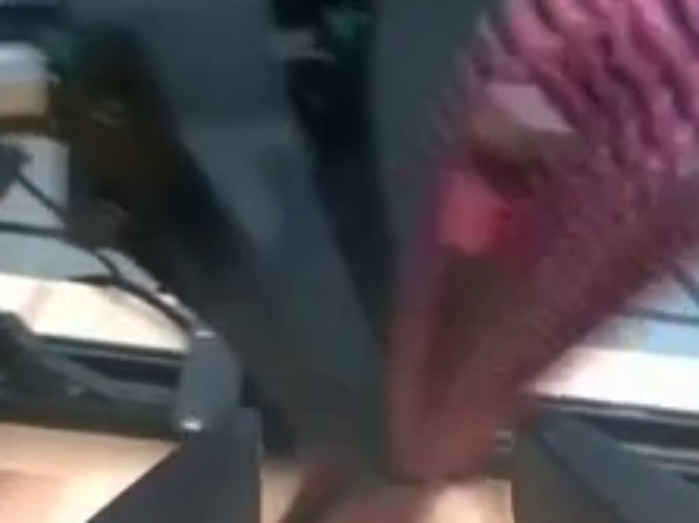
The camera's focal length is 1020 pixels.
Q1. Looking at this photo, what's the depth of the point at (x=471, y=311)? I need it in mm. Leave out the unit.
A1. 115

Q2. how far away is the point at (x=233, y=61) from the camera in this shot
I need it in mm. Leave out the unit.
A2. 150

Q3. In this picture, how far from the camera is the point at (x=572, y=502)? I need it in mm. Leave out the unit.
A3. 90

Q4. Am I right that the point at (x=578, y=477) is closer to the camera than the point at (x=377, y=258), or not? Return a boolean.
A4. true

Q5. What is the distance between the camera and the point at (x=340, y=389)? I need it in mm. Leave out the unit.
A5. 133

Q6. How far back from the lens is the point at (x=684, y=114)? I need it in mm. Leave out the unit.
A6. 100

